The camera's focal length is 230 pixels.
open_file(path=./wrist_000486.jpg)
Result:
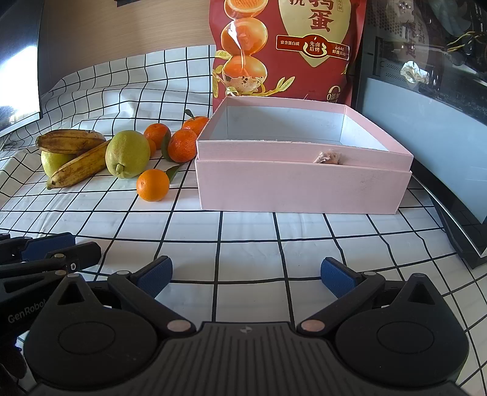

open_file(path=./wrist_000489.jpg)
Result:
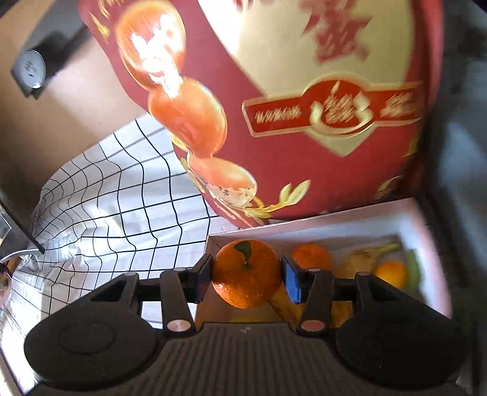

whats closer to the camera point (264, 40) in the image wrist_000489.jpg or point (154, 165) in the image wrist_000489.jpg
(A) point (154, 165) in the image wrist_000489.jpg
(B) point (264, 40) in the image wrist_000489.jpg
B
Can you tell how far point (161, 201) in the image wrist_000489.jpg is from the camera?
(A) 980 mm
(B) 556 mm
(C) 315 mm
C
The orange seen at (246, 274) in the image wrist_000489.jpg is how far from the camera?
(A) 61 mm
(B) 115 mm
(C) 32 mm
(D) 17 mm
B
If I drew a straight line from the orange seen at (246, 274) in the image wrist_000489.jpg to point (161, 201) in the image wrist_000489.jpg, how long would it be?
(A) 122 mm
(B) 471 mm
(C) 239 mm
C
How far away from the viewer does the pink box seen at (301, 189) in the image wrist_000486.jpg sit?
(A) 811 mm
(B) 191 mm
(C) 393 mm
B
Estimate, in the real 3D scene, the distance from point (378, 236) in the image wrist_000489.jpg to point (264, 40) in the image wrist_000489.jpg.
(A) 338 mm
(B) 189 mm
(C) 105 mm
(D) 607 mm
B
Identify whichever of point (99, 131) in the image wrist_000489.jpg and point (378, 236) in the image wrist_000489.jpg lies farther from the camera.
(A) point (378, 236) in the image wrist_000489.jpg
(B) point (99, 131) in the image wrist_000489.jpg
B
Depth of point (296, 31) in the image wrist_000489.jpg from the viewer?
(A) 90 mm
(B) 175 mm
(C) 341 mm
A
